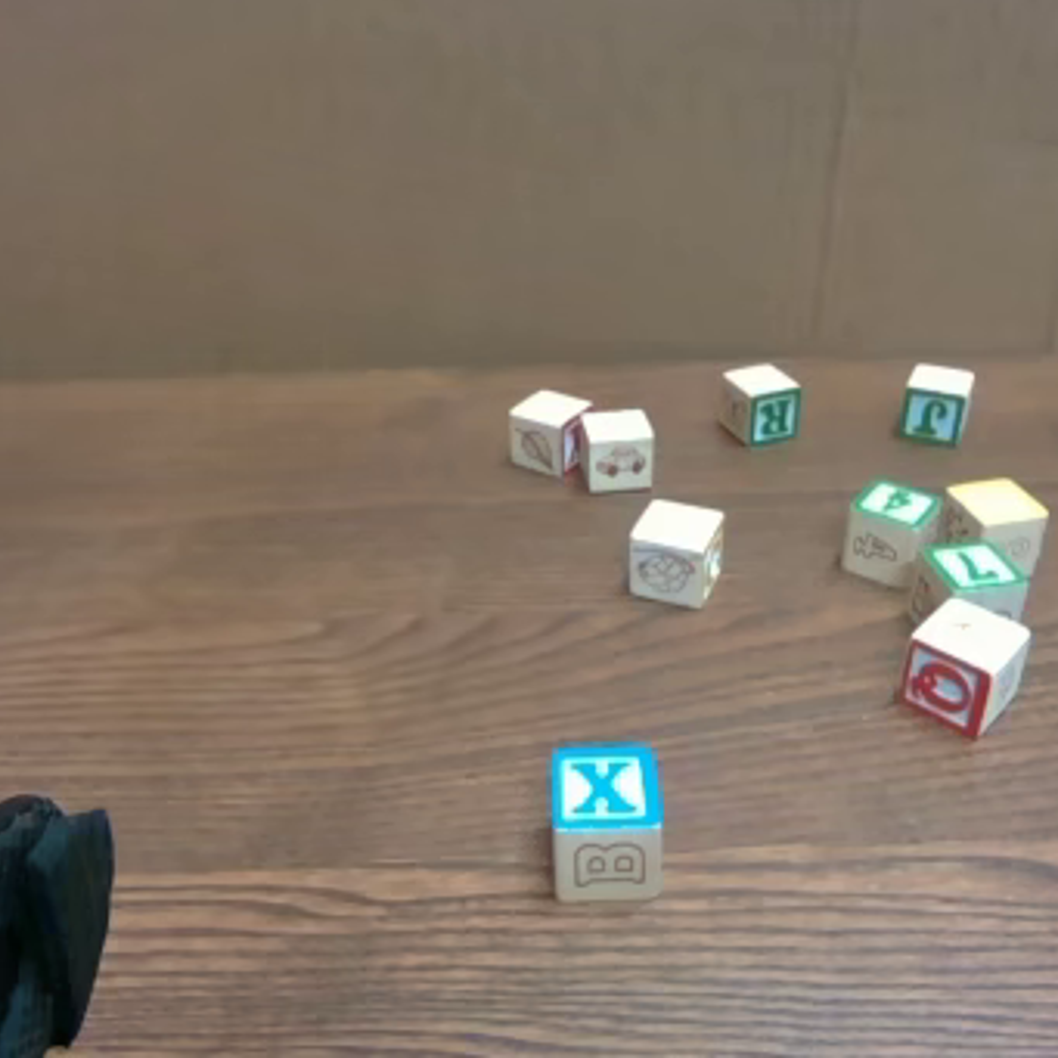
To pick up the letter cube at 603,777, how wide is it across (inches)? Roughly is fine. 1
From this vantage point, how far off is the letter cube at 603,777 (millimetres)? 280
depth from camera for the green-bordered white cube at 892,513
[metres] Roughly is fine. 0.40
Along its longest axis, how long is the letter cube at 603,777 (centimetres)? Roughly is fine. 4
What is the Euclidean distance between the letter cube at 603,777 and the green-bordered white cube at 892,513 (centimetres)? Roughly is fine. 18
